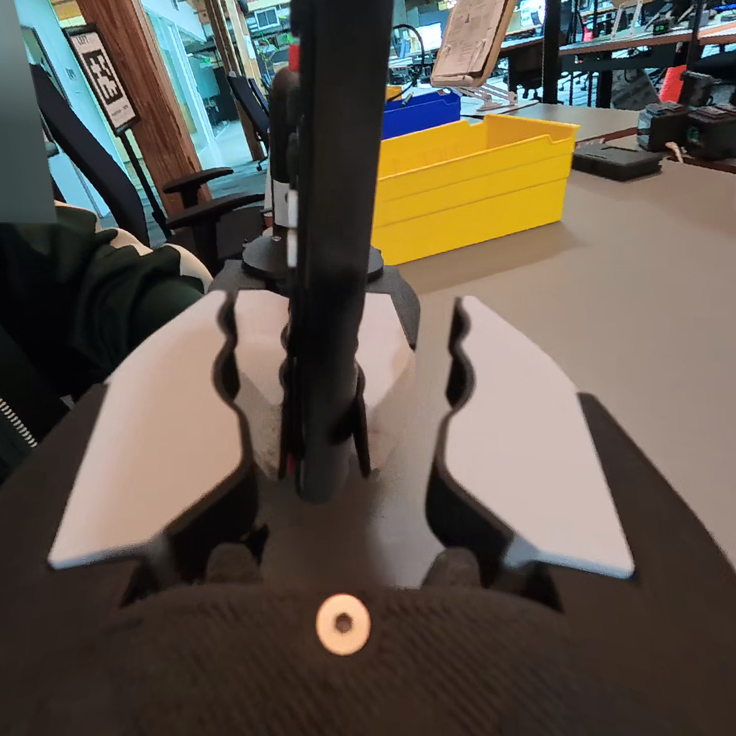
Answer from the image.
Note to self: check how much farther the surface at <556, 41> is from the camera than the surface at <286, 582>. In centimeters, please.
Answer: approx. 114.6 centimeters
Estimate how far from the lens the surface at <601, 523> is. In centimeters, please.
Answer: approx. 7.1 centimeters
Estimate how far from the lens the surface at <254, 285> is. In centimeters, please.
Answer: approx. 19.7 centimeters
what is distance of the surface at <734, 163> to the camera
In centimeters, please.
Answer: approx. 54.5 centimeters
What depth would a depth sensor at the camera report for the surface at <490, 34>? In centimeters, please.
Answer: approx. 100.2 centimeters
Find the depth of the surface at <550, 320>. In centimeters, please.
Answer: approx. 35.6 centimeters
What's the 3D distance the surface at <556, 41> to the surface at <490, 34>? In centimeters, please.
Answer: approx. 55.6 centimeters
